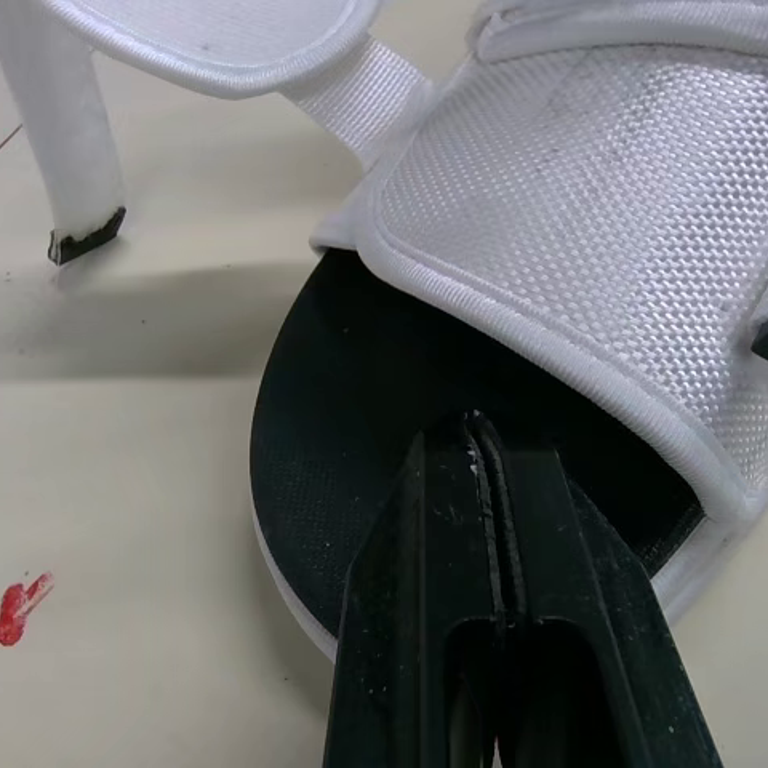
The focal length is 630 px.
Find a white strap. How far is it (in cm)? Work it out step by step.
Location: (357, 96)
Edge pixels: (326, 128), (395, 53)
Size in the image = √((395 - 326)² + (128 - 53)²) = 102 px
Physical size ≈ 2.3 cm
Distance from the camera = focal length × physical size / size in the image = 630 × 2.3 / 102 = 14.2 cm
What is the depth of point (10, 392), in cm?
15.8
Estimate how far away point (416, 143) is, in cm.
11.4
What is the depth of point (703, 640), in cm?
9.0
